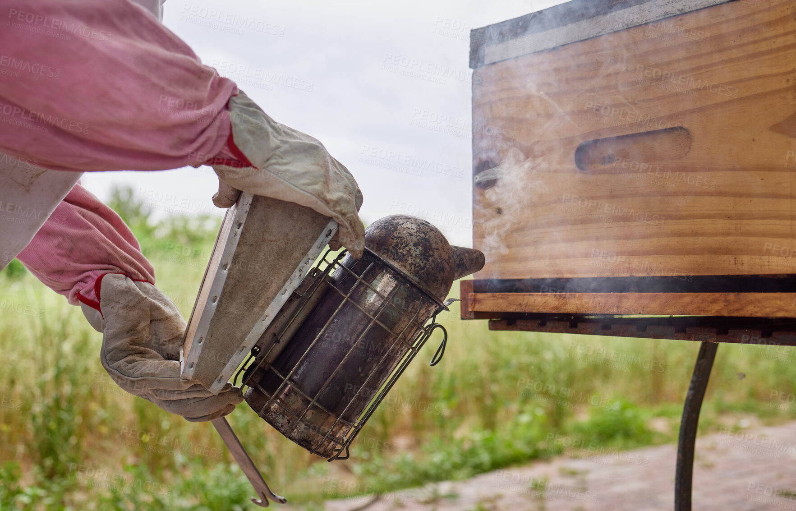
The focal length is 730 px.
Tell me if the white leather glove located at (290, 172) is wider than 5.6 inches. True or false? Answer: false
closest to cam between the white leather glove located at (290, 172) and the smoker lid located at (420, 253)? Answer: the white leather glove
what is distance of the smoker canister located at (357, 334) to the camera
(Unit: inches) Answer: 28.3 inches
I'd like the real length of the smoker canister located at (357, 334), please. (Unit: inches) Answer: 10.0 inches
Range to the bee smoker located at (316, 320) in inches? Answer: 28.9 inches
